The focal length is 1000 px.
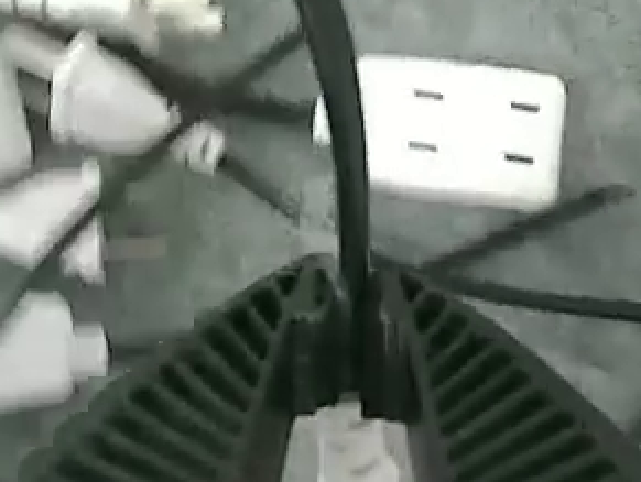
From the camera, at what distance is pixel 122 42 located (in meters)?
0.23

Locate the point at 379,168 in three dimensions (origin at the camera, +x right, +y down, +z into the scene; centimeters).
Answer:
(1.3, -1.6, 22.3)

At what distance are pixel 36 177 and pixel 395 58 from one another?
0.288 feet

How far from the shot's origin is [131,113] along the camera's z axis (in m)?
0.23

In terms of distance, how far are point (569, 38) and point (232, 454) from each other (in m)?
0.17

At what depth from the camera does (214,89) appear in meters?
0.24

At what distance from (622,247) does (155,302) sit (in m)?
0.11

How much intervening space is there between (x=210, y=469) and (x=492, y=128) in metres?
0.14

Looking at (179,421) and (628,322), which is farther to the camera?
(628,322)

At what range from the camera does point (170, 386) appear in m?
0.11

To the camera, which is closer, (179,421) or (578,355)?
(179,421)

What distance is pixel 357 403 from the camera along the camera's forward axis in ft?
0.43

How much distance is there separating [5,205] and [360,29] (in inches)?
3.58

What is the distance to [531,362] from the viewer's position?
0.11m

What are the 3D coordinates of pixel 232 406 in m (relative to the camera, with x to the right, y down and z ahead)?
(-0.009, 0.017, 0.107)

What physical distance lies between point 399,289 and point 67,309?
131mm

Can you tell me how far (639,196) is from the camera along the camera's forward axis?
24.0 centimetres

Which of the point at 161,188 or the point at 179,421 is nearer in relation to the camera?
the point at 179,421

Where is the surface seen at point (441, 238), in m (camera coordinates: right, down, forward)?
(0.029, 0.000, 0.240)

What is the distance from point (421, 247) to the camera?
239 mm

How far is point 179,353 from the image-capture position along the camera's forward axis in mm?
111
